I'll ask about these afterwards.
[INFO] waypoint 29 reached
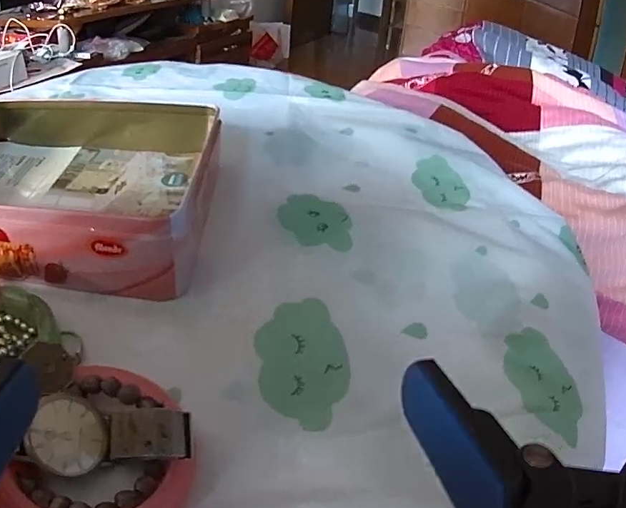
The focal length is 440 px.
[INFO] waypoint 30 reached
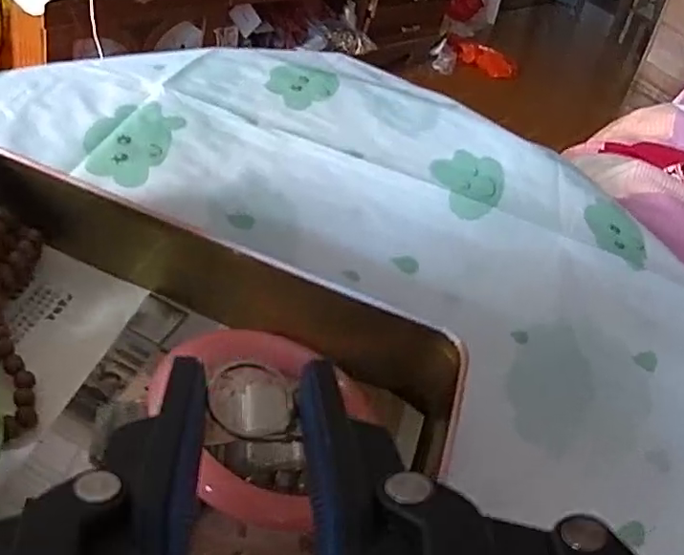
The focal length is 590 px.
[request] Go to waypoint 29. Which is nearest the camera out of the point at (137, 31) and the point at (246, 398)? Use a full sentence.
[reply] Of the point at (137, 31) and the point at (246, 398), the camera is closer to the point at (246, 398).
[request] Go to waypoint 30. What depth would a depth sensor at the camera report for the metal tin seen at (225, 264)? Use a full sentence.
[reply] The camera sees the metal tin seen at (225, 264) at a depth of 196 mm.
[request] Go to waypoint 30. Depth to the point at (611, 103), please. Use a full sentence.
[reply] The photo places the point at (611, 103) at a depth of 2427 mm.
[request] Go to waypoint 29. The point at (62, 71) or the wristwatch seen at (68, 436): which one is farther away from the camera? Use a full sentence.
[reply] In terms of distance to the camera, between the point at (62, 71) and the wristwatch seen at (68, 436) the larger belongs to the point at (62, 71).
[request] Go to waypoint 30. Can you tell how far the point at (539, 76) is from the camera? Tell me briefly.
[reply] The point at (539, 76) is at a depth of 2369 mm.
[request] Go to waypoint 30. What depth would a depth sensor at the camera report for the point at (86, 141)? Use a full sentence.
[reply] The estimated depth of the point at (86, 141) from the camera is 272 mm.
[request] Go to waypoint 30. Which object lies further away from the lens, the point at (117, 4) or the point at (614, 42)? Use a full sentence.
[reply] Of the point at (117, 4) and the point at (614, 42), the one sitting further away is the point at (614, 42).
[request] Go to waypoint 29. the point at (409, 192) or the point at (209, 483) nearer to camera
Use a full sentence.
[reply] Of the point at (409, 192) and the point at (209, 483), nearest the camera position is the point at (209, 483).
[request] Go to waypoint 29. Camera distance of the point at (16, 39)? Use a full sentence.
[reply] The point at (16, 39) appears at a camera distance of 1083 mm.
